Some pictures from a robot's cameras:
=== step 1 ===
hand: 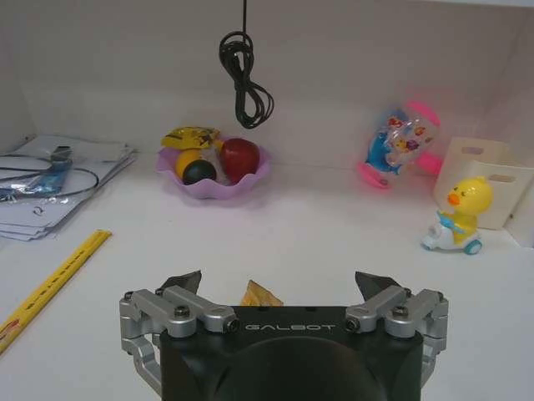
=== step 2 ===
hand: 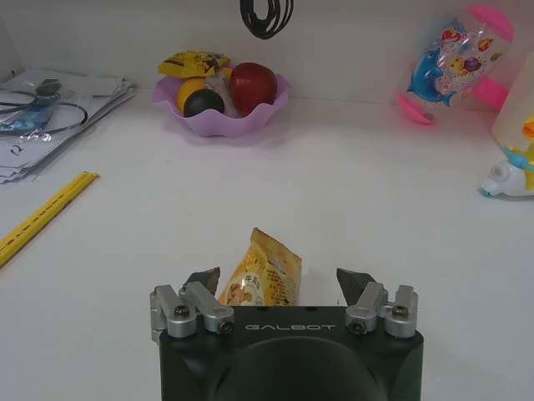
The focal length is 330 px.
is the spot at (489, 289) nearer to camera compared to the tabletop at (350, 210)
yes
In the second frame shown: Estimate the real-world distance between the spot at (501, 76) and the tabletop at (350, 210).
They're about 16.5 inches apart.
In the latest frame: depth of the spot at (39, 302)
Close to 11.0 inches.
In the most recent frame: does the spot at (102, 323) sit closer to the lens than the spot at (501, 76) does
yes
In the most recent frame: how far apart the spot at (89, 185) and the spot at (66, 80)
Roughly 13.0 inches.
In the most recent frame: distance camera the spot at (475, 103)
I'd say 23.0 inches.
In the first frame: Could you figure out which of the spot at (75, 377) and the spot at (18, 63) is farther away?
the spot at (18, 63)
